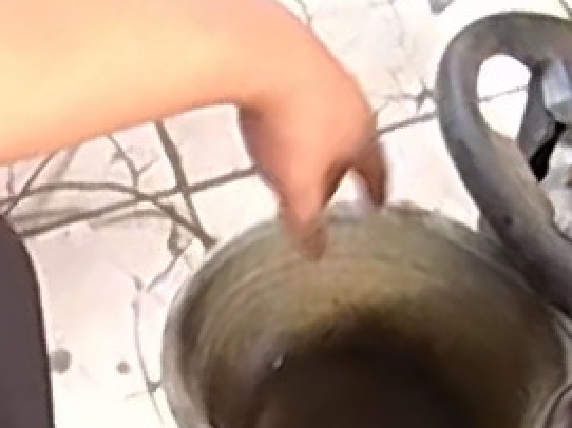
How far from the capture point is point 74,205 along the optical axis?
1023mm

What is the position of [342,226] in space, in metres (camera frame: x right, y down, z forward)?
(0.039, 0.008, 0.839)

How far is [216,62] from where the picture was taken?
0.517 m

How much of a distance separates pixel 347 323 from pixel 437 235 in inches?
4.46

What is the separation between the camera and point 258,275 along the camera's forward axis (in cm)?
83.4

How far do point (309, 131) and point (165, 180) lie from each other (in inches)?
18.55

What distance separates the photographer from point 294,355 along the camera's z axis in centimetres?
90.3

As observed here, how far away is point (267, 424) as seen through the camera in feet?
2.964

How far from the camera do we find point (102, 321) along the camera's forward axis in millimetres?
965

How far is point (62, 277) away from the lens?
3.228 feet

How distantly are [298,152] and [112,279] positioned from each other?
0.422m

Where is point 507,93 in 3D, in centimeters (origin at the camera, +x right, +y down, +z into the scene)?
(18.9, -10.3, 105.9)

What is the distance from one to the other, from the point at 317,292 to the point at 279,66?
0.342 m

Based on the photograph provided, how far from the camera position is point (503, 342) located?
878 millimetres

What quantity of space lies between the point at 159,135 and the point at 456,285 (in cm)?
33.4

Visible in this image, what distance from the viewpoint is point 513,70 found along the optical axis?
1.072 meters

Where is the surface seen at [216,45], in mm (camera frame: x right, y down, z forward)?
(-29, -70, 513)
